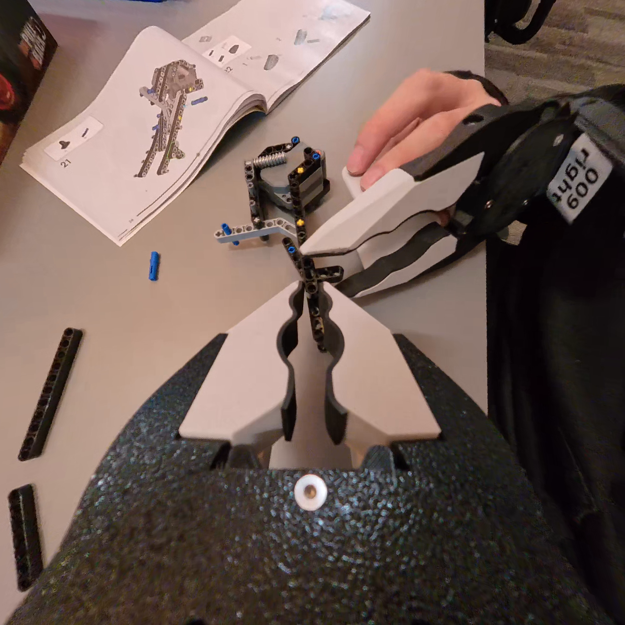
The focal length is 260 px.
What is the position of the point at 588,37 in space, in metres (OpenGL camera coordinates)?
(1.554, 1.551, -1.479)

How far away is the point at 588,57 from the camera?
56.39 inches

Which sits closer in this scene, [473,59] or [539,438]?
[539,438]

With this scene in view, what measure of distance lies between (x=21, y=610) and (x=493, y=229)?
247 mm

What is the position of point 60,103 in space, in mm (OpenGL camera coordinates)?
(-243, 201, -252)

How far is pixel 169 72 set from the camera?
239 millimetres

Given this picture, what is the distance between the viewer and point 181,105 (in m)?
0.237

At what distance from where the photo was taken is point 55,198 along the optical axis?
22.5 cm

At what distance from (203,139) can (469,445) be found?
0.936 feet

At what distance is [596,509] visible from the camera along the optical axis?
0.176 metres

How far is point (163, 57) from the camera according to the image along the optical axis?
24.0 cm

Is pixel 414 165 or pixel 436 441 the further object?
pixel 414 165

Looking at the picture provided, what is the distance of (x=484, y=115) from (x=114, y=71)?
0.352 meters

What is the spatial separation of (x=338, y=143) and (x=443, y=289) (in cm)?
17.4

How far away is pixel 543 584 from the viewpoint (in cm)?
4.1

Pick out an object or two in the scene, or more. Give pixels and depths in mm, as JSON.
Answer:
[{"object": "open manual", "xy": [142, 101], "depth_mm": 243}, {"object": "blue pin", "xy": [154, 265], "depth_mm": 209}, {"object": "table", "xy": [101, 297], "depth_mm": 205}]

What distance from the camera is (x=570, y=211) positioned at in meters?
0.157

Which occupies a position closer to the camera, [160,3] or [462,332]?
[462,332]
